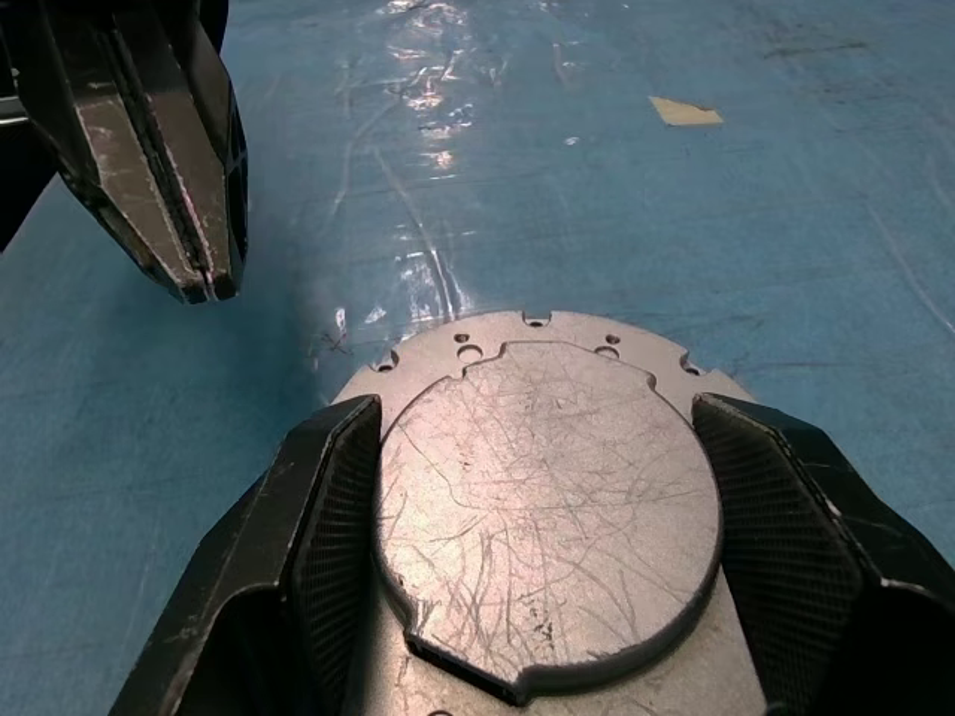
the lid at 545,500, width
The lid at 545,500 is roughly 5 cm across.
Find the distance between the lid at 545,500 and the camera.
From the lens, the lid at 545,500 is about 9 cm away.
